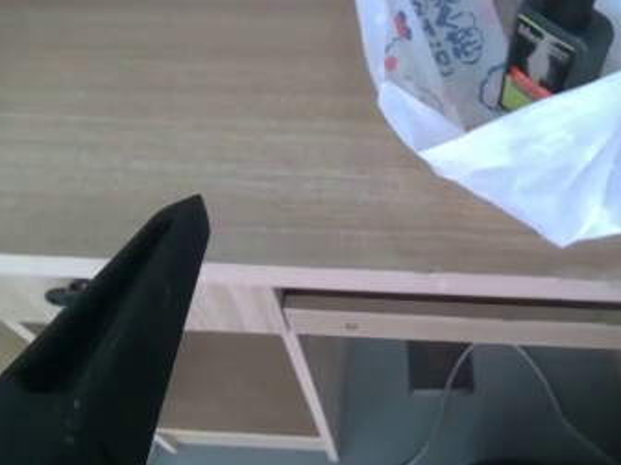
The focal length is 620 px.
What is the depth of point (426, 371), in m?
1.066
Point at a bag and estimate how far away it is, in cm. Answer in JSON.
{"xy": [566, 161], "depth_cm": 34.6}
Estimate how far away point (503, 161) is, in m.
0.338
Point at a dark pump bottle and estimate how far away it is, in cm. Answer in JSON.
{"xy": [562, 34], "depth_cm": 38.1}
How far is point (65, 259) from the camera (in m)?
0.406
